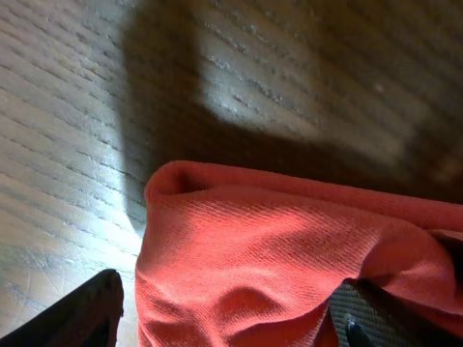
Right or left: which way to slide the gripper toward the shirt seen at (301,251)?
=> Confirmed: right.
